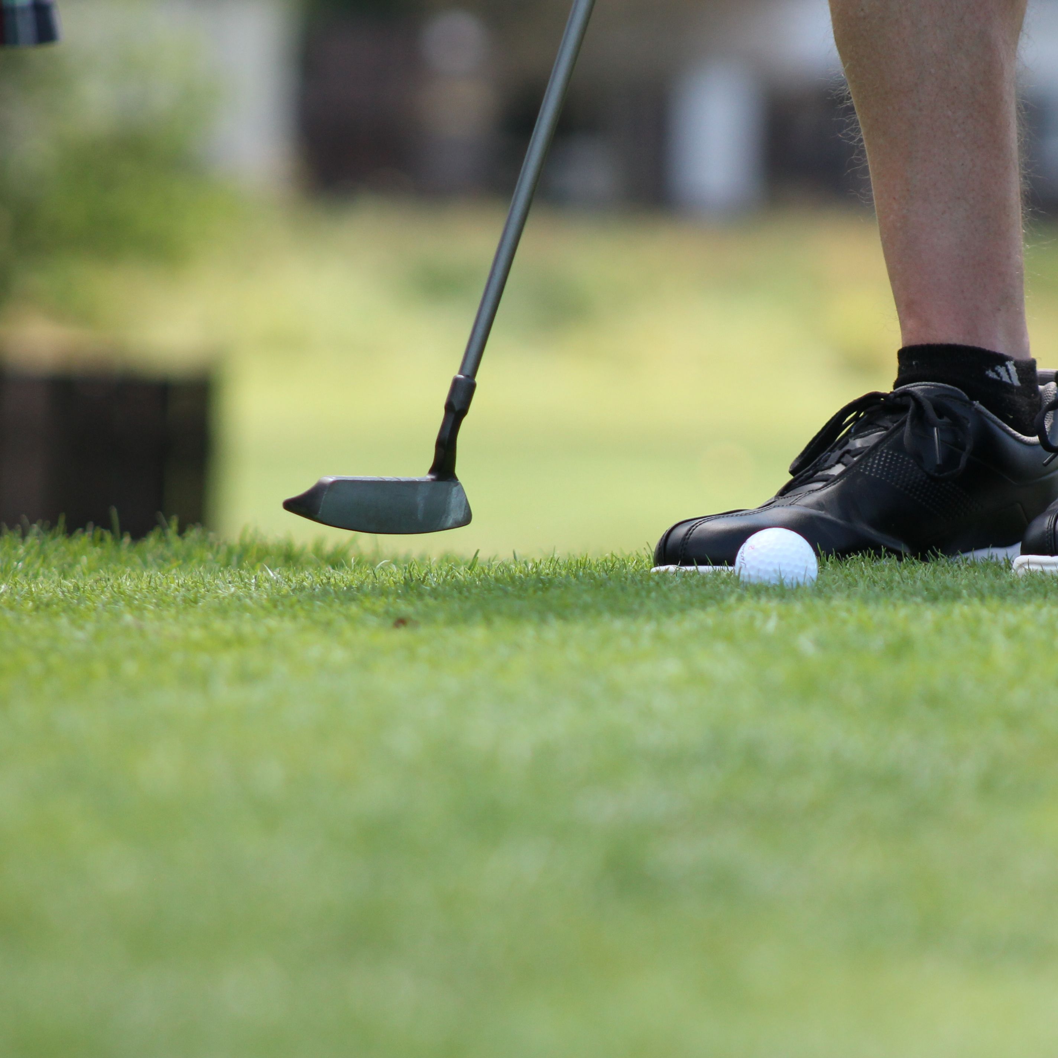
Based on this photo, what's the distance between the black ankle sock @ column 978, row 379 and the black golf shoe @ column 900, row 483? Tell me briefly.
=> About 0.08 metres.
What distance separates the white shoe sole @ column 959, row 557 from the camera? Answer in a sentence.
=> That's 1.28 metres.
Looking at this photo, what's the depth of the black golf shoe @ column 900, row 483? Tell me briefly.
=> About 1.25 metres from the camera.
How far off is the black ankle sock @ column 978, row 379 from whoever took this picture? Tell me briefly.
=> Looks like 1.29 metres.
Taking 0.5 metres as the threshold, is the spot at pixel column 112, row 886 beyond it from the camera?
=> Yes
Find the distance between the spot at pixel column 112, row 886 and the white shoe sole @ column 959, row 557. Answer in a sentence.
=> I'd say 0.62 metres.
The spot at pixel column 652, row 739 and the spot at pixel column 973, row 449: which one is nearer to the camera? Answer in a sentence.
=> The nearer one is the spot at pixel column 652, row 739.
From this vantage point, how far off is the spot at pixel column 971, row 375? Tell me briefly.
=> Looks like 1.29 metres.
